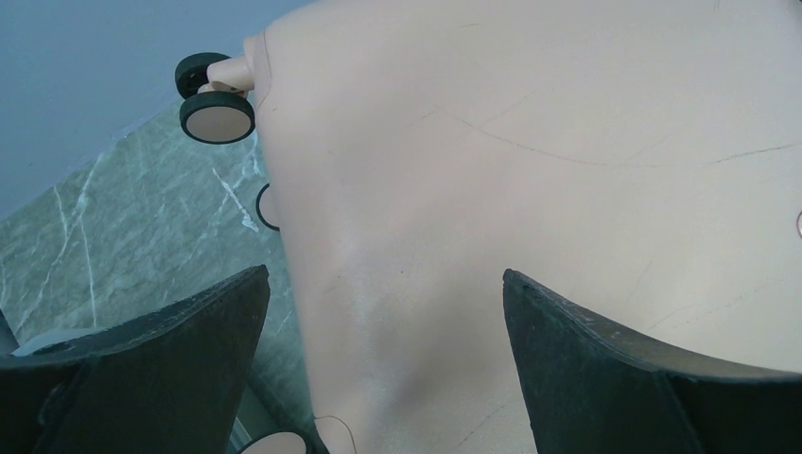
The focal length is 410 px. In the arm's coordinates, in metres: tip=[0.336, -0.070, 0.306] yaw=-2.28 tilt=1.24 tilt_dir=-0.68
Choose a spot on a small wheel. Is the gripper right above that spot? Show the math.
Small wheel: at (218, 118)
Spot straight below the gripper: (397, 308)
Error right in the image ≈ -0.140 m
Error up in the image ≈ 0.148 m
Image right, in the arm's axes = (cos(yaw), sin(yaw)) = (cos(-2.28), sin(-2.28)) = (-0.651, -0.759)
Image up, in the arm's axes = (-sin(yaw), cos(yaw)) = (0.759, -0.651)
Move = error right × image right + error up × image up = -0.140 × (-0.651, -0.759) + 0.148 × (0.759, -0.651) = (0.203, 0.010) m
Target = tip + move = (0.336, -0.070) + (0.203, 0.010) = (0.539, -0.060) m
Distance to move = √(0.203² + 0.010²) = 0.203 m
Lined up (within 0.02 m)? 0.203 ≥ 0.02, so no
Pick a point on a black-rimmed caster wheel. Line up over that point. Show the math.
Black-rimmed caster wheel: at (263, 212)
Spot straight below the gripper: (397, 308)
Error right in the image ≈ -0.153 m
Error up in the image ≈ 0.124 m
Image right, in the arm's axes = (cos(yaw), sin(yaw)) = (cos(-2.28), sin(-2.28)) = (-0.651, -0.759)
Image up, in the arm's axes = (-sin(yaw), cos(yaw)) = (0.759, -0.651)
Move = error right × image right + error up × image up = -0.153 × (-0.651, -0.759) + 0.124 × (0.759, -0.651) = (0.194, 0.035) m
Target = tip + move = (0.336, -0.070) + (0.194, 0.035) = (0.530, -0.035) m
Distance to move = √(0.194² + 0.035²) = 0.197 m
Lined up before moving (within 0.02 m)? 0.197 ≥ 0.02, so no
